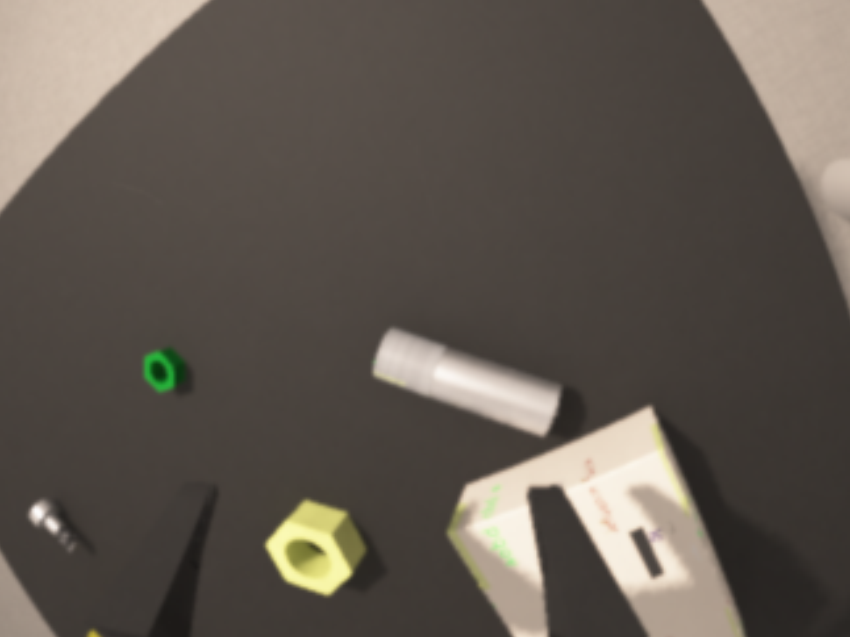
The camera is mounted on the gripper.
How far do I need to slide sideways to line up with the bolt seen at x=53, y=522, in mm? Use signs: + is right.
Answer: -237
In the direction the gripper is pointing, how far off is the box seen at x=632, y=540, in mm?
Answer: 14
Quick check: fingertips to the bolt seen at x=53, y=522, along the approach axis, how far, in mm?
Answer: 91
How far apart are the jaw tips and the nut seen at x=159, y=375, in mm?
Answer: 179
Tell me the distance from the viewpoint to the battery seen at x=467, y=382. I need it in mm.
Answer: 202
